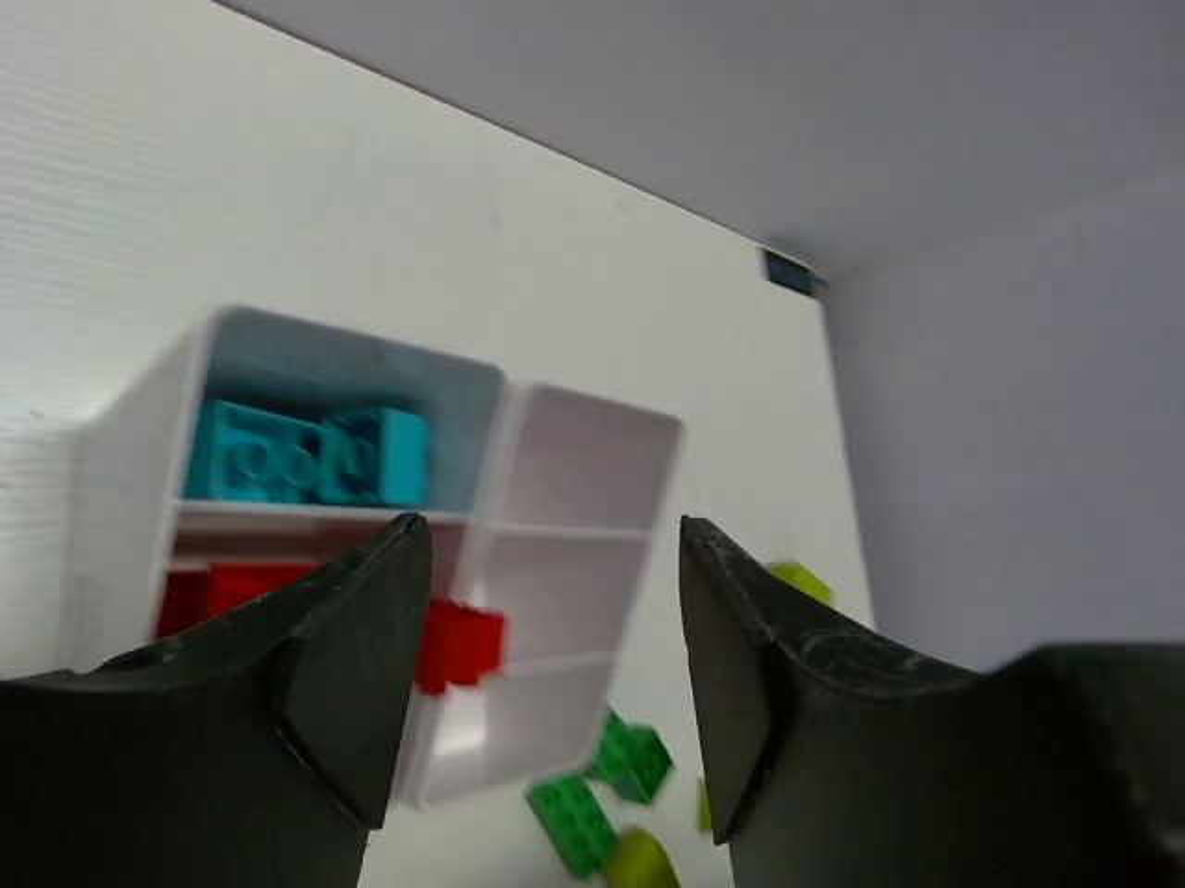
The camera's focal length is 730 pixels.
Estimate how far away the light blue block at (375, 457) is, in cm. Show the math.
True span ≈ 3.7 cm
Endpoints: (322, 455), (425, 459)
Span in the image = sqrt((425 - 322)^2 + (459 - 455)^2) = 103 px
Depth = focal length * true span / span in the image = 730 * 3.7 / 103 = 26.2 cm
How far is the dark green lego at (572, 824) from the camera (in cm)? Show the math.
True span ≈ 3.2 cm
Endpoints: (550, 837), (600, 809)
Span in the image = sqrt((600 - 550)^2 + (837 - 809)^2) = 57 px
Depth = focal length * true span / span in the image = 730 * 3.2 / 57 = 41.0 cm
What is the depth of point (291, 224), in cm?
33.8
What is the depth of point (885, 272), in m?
0.777
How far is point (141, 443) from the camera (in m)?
0.194
